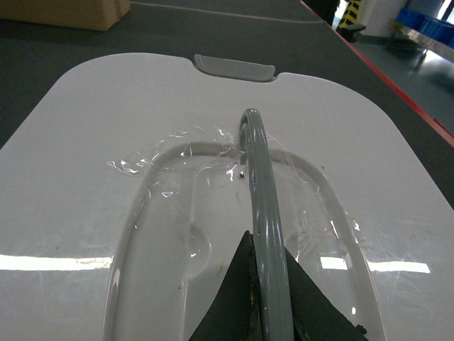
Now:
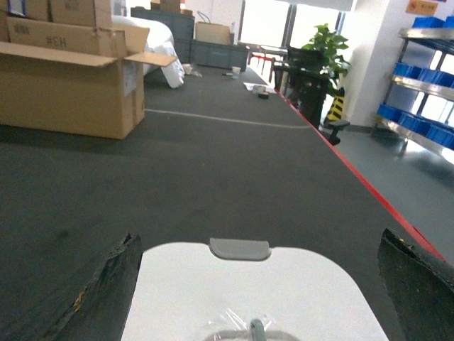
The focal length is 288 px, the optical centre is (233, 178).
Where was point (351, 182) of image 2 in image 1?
[366, 74]
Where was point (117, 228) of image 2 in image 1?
hidden
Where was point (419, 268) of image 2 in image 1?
on the gripper
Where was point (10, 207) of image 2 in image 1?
out of view
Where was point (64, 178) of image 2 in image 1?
[40, 67]
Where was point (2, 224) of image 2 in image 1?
out of view
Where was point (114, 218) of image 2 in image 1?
hidden
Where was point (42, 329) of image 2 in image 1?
on the gripper
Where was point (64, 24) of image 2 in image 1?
out of view
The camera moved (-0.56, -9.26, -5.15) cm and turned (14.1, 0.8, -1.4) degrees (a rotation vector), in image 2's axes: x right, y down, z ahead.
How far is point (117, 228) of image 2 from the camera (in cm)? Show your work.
In image 1: hidden, so can't triangulate
Estimated depth ≈ 55.7 cm
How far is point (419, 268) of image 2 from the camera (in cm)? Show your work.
In image 1: it moves with the camera, so can't triangulate
Estimated depth ≈ 8.0 cm
